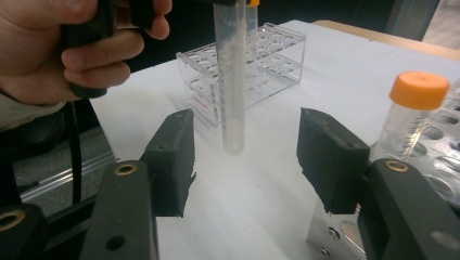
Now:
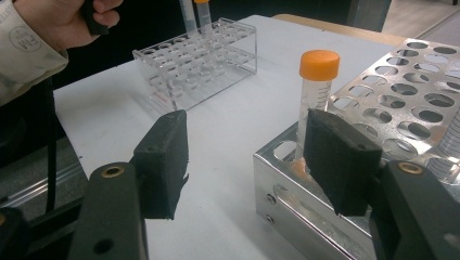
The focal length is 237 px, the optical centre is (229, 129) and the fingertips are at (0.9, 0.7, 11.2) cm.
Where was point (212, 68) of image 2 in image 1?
[255, 76]
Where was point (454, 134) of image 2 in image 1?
out of view
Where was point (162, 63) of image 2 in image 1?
[207, 68]
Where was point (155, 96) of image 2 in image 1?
[194, 101]
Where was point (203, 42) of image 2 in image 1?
[249, 48]
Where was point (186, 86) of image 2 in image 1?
[228, 92]
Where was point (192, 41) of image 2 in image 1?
[238, 46]
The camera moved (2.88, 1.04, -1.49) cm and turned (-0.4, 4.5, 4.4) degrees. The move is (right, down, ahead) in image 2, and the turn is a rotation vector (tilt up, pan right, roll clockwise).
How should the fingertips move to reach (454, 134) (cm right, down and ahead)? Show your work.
In image 1: out of view, so can't triangulate
Depth by eye: about 13.2 cm
Right of the camera: about 12.7 cm
Down from the camera: about 0.3 cm
From the fingertips = (right, down, depth) - fingertips = (12.7, 0.3, 13.2) - (0.9, 0.7, 11.2) = (11.8, -0.4, 2.0) cm
Between the fingers? no
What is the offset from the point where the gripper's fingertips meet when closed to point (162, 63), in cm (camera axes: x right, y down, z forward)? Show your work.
In image 1: (207, 68)
Lens distortion: small
Without the rotation = (207, 68) rotated by (0.4, -4.5, -4.4) degrees = (183, 68)
Parallax in x = 183 - 162 = 21 px
Pixels from centre = 183 - 229 = -46 px
Depth = (focal length * move right - pixels from centre * move ahead) / parallax = (237 * 2.88 - (-46) * (-1.49)) / 21 = (682.56 - 68.54) / 21 = 614.02 / 21 = 29.2 cm
Right of the camera: about -8.4 cm
Down from the camera: about -8.3 cm
From the fingertips = (right, down, depth) - fingertips = (-8.4, -8.3, 29.2) - (0.9, 0.7, 11.2) = (-9.3, -9.0, 18.0) cm
Between the fingers? no
